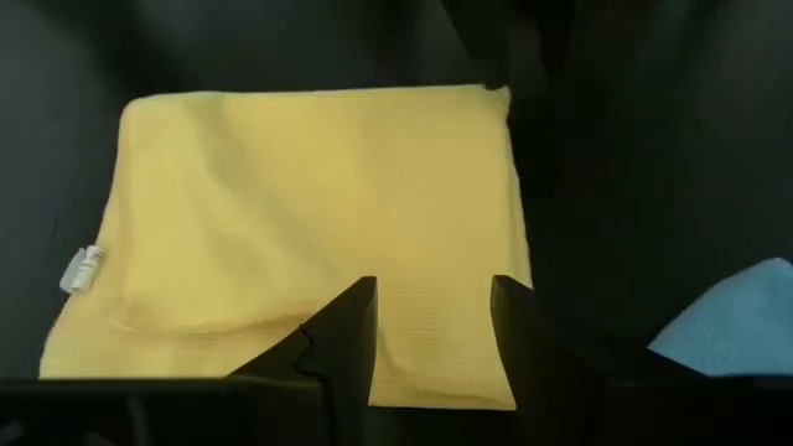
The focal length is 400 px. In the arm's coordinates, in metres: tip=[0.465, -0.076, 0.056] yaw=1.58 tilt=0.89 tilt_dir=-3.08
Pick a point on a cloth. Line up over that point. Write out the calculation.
Cloth: at (727, 338)
Going straight down, the gripper lands at: (436, 338)
Offset right in the image ≈ 0.096 m
Offset up in the image ≈ -0.005 m
Image right, in the arm's axes = (cos(yaw), sin(yaw)) = (cos(1.58), sin(1.58)) = (-0.009, 1.000)
Image up, in the arm's axes = (-sin(yaw), cos(yaw)) = (-1.000, -0.009)
Move = offset right · image right + offset up · image up = 0.096 · (-0.009, 1.000) + (-0.005) · (-1.000, -0.009) = (0.004, 0.096) m
New position = tip + move = (0.465, -0.076) + (0.004, 0.096) = (0.469, 0.020) m
Distance to move = √(0.004² + 0.096²) = 0.096 m
Lined up before the move (within 0.02 m)? 0.096 ≥ 0.02, so no
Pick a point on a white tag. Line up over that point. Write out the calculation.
White tag: at (83, 258)
Going straight down, the gripper lands at: (436, 338)
Offset right in the image ≈ -0.164 m
Offset up in the image ≈ 0.044 m
Image right, in the arm's axes = (cos(yaw), sin(yaw)) = (cos(1.58), sin(1.58)) = (-0.009, 1.000)
Image up, in the arm's axes = (-sin(yaw), cos(yaw)) = (-1.000, -0.009)
Move = offset right · image right + offset up · image up = -0.164 · (-0.009, 1.000) + 0.044 · (-1.000, -0.009) = (-0.043, -0.164) m
New position = tip + move = (0.465, -0.076) + (-0.043, -0.164) = (0.422, -0.240) m
Distance to move = √((-0.043)² + (-0.164)²) = 0.170 m
Lined up before the move (within 0.02 m)? 0.170 ≥ 0.02, so no
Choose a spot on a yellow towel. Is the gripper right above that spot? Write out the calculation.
Yellow towel: at (290, 192)
Going straight down, the gripper lands at: (436, 338)
Offset right in the image ≈ -0.062 m
Offset up in the image ≈ 0.067 m
Image right, in the arm's axes = (cos(yaw), sin(yaw)) = (cos(1.58), sin(1.58)) = (-0.009, 1.000)
Image up, in the arm's axes = (-sin(yaw), cos(yaw)) = (-1.000, -0.009)
Move = offset right · image right + offset up · image up = -0.062 · (-0.009, 1.000) + 0.067 · (-1.000, -0.009) = (-0.066, -0.063) m
New position = tip + move = (0.465, -0.076) + (-0.066, -0.063) = (0.399, -0.139) m
Distance to move = √((-0.066)² + (-0.063)²) = 0.091 m
Lined up (within 0.02 m)? 0.091 ≥ 0.02, so no
